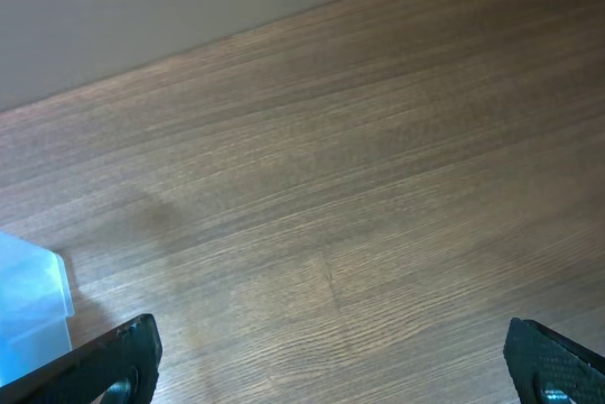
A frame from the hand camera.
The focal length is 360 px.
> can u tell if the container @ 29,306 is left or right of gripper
Left.
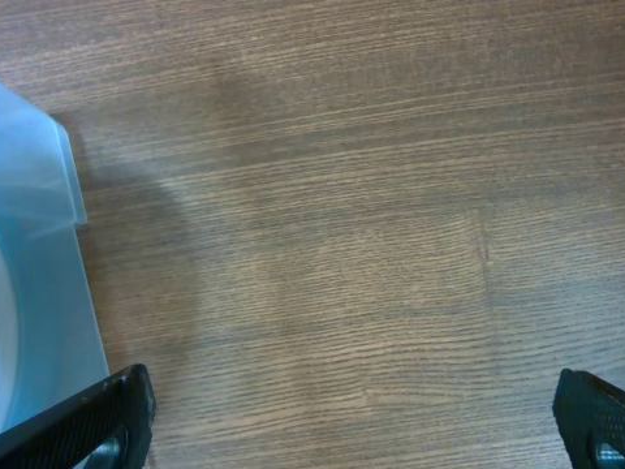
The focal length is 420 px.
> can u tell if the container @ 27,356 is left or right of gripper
Left.
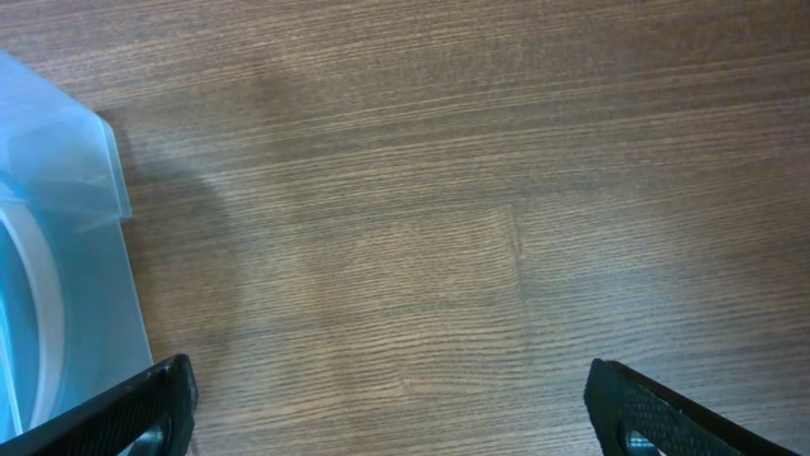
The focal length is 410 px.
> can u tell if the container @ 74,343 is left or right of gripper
Left.
